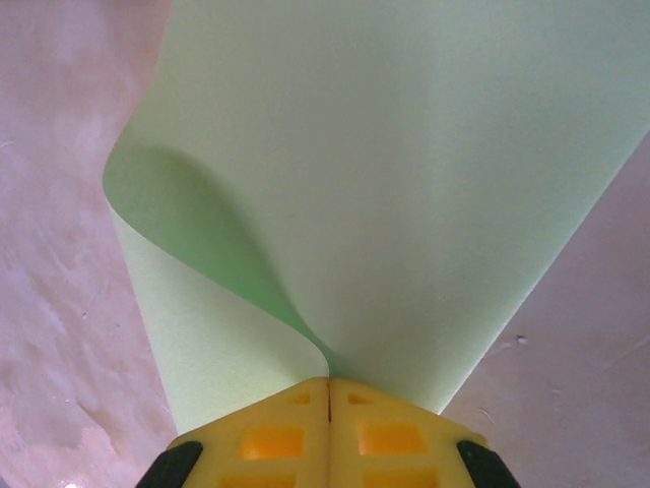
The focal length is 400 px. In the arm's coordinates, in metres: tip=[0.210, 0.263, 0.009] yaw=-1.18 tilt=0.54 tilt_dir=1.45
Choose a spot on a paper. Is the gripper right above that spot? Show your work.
Paper: pixel (373, 168)
Where the gripper would land: (330, 396)
Error right in the image ≈ 0.010 m
Error up in the image ≈ 0.053 m
Image right, in the arm's axes = (cos(yaw), sin(yaw)) = (cos(-1.18), sin(-1.18)) = (0.381, -0.925)
Image up, in the arm's axes = (-sin(yaw), cos(yaw)) = (0.925, 0.381)
Move = error right × image right + error up × image up = 0.010 × (0.381, -0.925) + 0.053 × (0.925, 0.381) = (0.053, 0.011) m
Goal = tip + move = (0.210, 0.263) + (0.053, 0.011) = (0.263, 0.274) m
Length of the move = √(0.053² + 0.011²) = 0.054 m
Lined up (within 0.02 m)? 0.054 ≥ 0.02, so no
